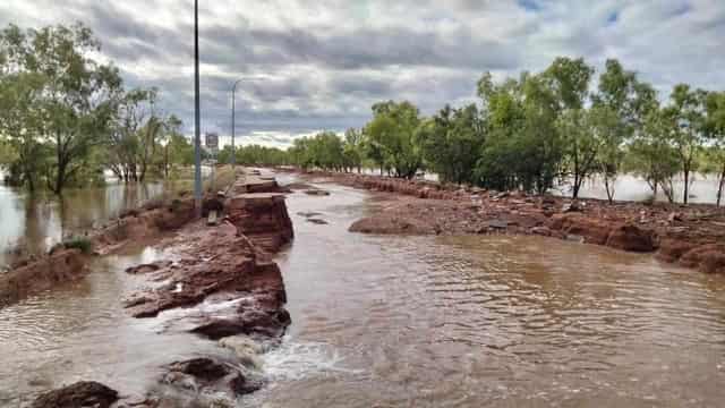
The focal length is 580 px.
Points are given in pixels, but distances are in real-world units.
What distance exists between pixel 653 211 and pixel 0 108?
3376cm

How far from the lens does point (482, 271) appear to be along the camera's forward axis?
16828mm

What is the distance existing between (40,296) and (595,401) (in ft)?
33.4

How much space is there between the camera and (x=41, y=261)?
42.2 ft

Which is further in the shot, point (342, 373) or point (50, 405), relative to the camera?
point (342, 373)

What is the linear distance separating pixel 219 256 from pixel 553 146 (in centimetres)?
3519

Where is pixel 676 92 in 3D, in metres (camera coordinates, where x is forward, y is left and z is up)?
(37.22, -20.18, 7.16)

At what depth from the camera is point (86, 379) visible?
6582 mm

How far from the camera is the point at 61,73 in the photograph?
41.7 meters

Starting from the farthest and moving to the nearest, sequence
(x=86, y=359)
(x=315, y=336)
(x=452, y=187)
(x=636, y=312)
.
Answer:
1. (x=452, y=187)
2. (x=636, y=312)
3. (x=315, y=336)
4. (x=86, y=359)

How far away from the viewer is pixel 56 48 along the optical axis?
4131cm

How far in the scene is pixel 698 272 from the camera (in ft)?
56.3

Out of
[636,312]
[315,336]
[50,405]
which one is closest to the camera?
[50,405]

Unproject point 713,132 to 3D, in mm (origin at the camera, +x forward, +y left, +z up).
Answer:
(36125, -21846, 4482)

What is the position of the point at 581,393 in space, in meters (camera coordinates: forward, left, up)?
(7.45, -2.81, -2.44)

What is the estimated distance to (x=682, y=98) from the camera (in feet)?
121

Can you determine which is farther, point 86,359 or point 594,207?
point 594,207

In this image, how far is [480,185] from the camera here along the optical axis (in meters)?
52.7

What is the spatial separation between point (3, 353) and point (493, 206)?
87.8 ft

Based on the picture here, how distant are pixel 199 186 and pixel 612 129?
1056 inches

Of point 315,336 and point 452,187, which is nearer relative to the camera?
point 315,336

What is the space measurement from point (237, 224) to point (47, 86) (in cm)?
2816

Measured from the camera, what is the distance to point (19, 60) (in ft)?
129
